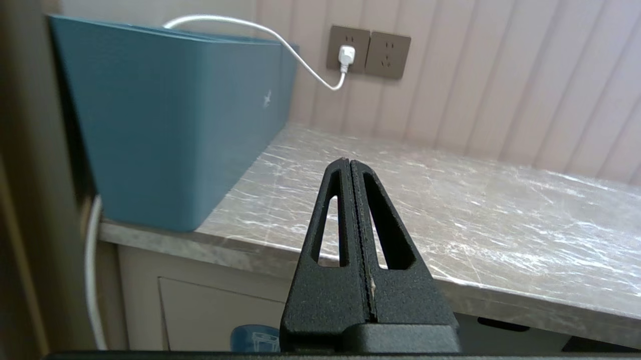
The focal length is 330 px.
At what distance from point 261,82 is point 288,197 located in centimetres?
15.5

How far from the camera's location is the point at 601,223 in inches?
18.67

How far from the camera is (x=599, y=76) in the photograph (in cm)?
66.2

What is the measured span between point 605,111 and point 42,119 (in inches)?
36.81

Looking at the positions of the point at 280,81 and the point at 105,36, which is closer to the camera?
the point at 105,36

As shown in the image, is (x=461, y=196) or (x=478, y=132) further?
(x=478, y=132)

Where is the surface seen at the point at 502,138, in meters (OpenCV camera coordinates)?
(0.411, -0.100, 0.738)

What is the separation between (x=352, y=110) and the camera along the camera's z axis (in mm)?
748

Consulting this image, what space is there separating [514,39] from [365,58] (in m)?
0.298

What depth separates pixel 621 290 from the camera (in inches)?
13.01

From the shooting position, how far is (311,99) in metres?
0.746

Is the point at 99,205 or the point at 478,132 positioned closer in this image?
the point at 99,205

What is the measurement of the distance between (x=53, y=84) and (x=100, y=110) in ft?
0.137

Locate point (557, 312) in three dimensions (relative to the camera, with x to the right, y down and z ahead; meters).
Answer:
(0.225, 0.124, 0.308)

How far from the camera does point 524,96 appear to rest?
696 millimetres

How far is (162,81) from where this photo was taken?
24.4 centimetres

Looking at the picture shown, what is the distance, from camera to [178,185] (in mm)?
292

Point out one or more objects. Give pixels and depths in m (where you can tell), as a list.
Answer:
- sticker (253, 337): 0.423 m
- white cable (294, 53)
